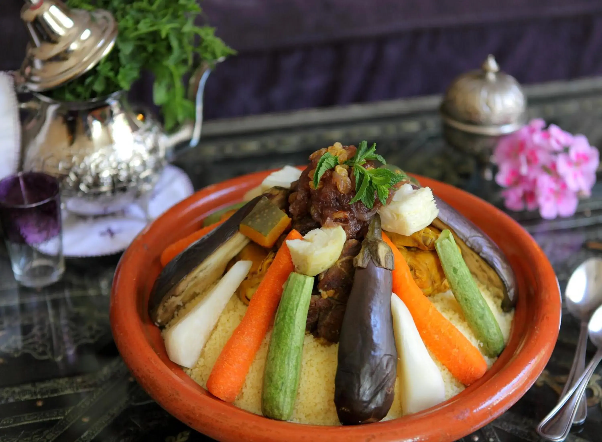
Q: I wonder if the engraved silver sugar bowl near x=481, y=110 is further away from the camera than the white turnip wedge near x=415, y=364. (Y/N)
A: Y
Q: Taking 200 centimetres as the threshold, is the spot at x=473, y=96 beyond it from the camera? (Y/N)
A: N
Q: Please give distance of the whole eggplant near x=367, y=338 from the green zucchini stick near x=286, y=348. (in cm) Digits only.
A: 6.4
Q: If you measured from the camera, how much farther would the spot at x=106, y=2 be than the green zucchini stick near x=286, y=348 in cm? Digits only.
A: 26.3
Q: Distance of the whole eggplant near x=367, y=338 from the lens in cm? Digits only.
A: 67.2
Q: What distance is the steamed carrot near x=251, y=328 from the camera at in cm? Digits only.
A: 71.8
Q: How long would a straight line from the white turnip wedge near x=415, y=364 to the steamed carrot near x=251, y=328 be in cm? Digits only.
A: 13.1
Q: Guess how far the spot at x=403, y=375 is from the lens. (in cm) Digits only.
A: 69.4
